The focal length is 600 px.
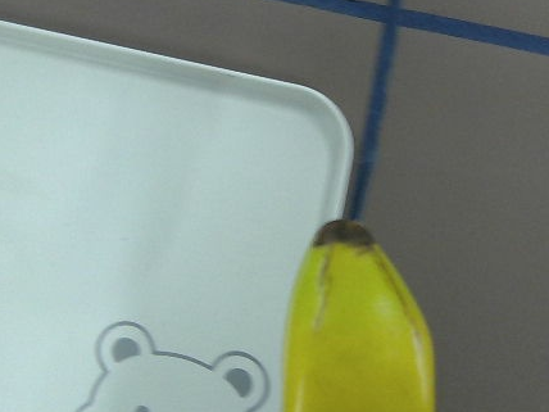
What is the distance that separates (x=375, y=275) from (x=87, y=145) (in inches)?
9.88

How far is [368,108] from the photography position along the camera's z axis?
1.073ft

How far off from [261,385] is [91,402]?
3.51 inches

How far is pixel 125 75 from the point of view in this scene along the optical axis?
33.6 centimetres

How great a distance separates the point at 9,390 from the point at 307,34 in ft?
0.825

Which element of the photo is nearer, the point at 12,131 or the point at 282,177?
the point at 282,177

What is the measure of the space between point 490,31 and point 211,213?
184mm

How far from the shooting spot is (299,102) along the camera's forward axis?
318mm

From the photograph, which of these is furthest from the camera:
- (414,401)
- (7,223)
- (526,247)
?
(7,223)

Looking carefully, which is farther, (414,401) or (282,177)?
(282,177)

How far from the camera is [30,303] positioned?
332 millimetres

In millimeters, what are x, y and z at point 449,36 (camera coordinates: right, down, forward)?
(97, -94, 323)

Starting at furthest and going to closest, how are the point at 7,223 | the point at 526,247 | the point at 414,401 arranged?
1. the point at 7,223
2. the point at 526,247
3. the point at 414,401

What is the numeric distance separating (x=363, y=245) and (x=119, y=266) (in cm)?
22.6

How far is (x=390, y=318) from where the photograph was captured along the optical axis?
0.411 feet

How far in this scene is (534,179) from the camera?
0.317 meters

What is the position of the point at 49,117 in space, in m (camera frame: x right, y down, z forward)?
(-0.127, -0.050, 0.341)

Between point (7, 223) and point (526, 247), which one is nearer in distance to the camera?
point (526, 247)

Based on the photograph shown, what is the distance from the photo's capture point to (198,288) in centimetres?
32.1

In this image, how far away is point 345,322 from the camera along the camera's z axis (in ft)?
0.414

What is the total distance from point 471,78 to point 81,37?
0.225m

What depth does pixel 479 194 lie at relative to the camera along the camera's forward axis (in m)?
0.320

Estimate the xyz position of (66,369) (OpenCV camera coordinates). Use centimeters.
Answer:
(-10.9, 8.5, 32.5)
